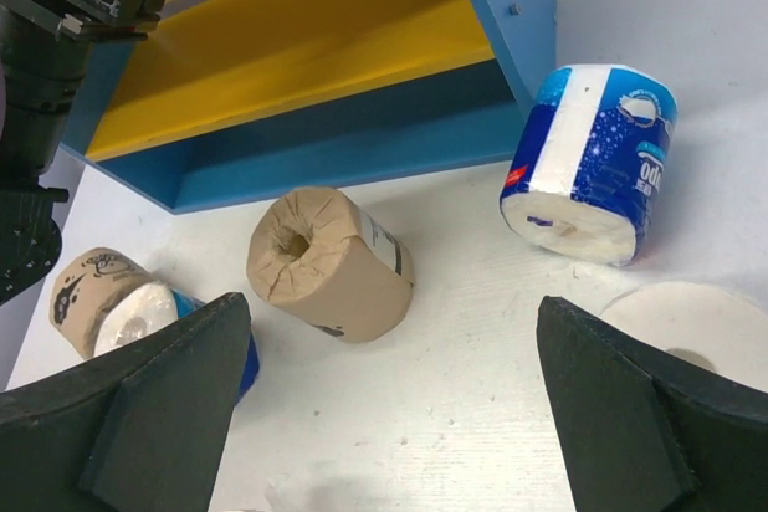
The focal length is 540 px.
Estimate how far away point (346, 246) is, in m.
0.41
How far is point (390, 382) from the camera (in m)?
0.47
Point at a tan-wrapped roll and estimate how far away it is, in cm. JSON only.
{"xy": [331, 269], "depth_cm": 40.5}
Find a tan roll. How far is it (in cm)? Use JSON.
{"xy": [97, 281], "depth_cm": 57.6}
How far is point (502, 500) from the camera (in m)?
0.38
